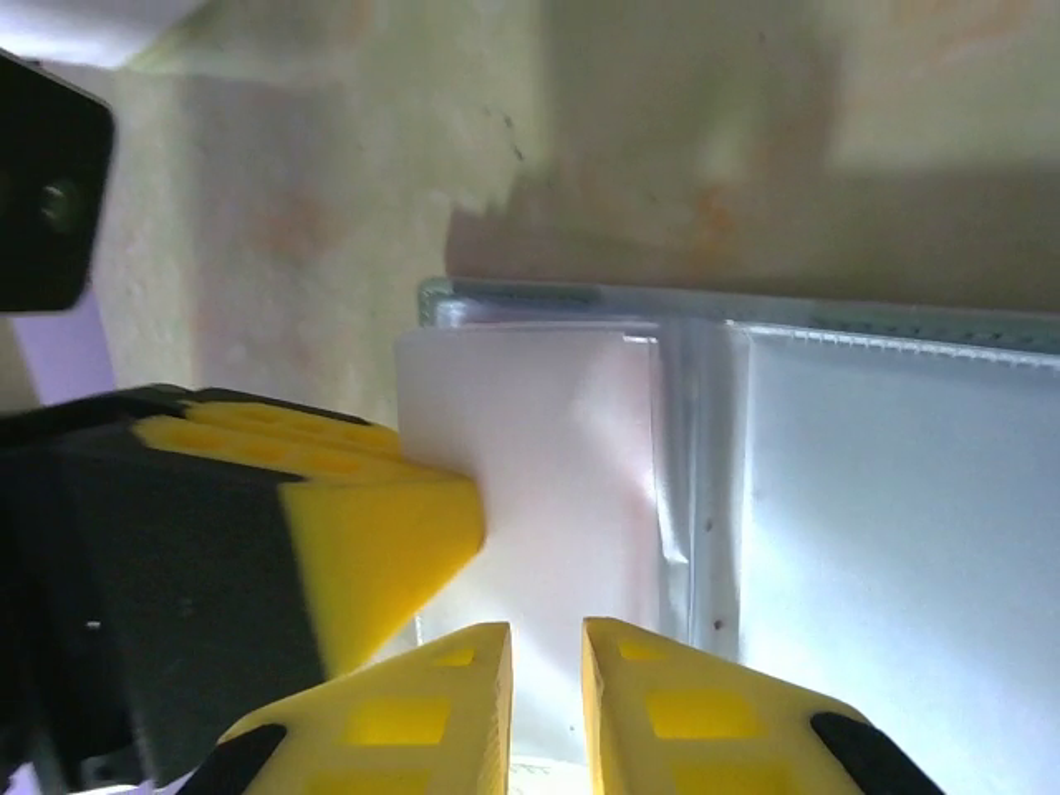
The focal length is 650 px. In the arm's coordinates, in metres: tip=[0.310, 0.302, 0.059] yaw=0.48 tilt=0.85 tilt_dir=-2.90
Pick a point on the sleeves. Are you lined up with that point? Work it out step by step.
Sleeves: at (563, 448)
Where the gripper would land if it went straight down: (690, 565)
Error right in the picture ≈ -0.022 m
Error up in the picture ≈ 0.019 m
Picture right, in the arm's axes = (cos(yaw), sin(yaw)) = (cos(0.48), sin(0.48)) = (0.887, 0.462)
Picture up, in the arm's axes = (-sin(yaw), cos(yaw)) = (-0.462, 0.887)
Move = error right * picture right + error up * picture up = -0.022 * (0.887, 0.462) + 0.019 * (-0.462, 0.887) = (-0.028, 0.007) m
Target = tip + move = (0.310, 0.302) + (-0.028, 0.007) = (0.282, 0.309) m
Length of the move = sqrt((-0.028)^2 + 0.007^2) = 0.029 m
Lined up (within 0.02 m)? 0.029 >= 0.02, so no
